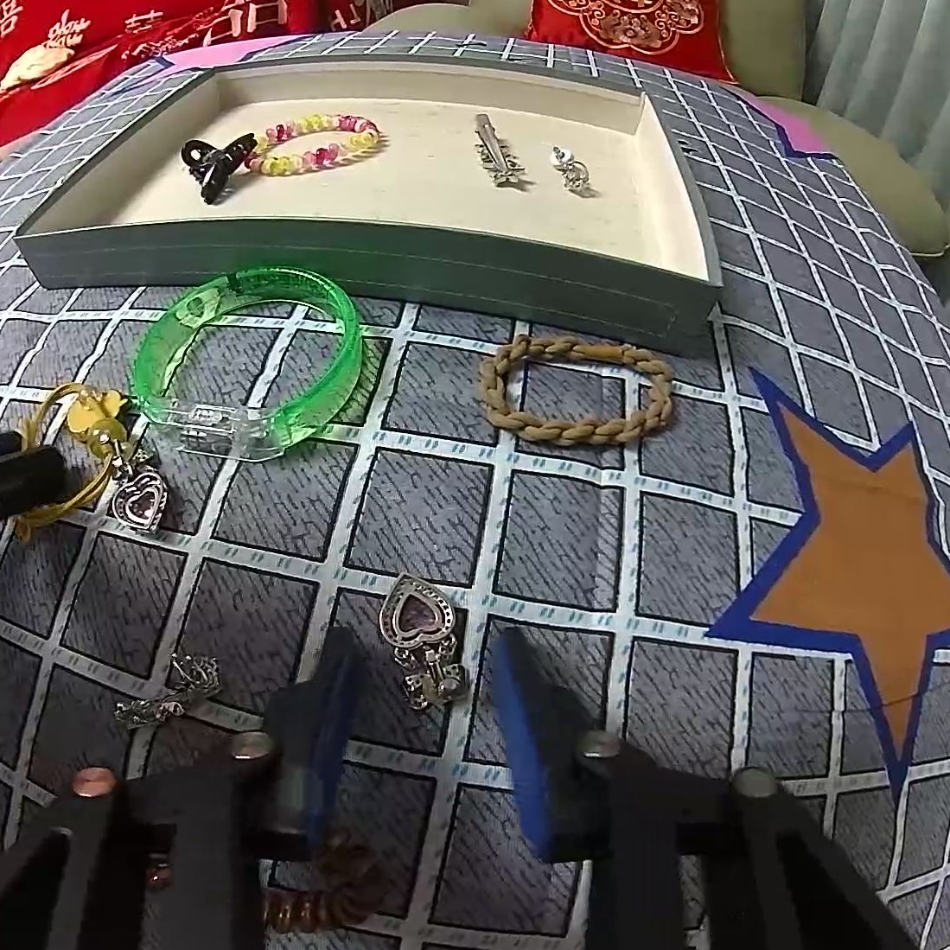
Which half of the photo would you search to find the silver hair clip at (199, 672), left or right? Answer: left
When adding a border on one side to centre the heart pendant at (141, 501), which side is left without a border, right or left? Answer: right
If the silver hair clip were slid sideways to the farther side edge of the photo, which edge would it reach, left or right? Answer: right
If the camera pans left, does the heart pendant leave the frame later or earlier than whatever is at the centre right now? Answer: later
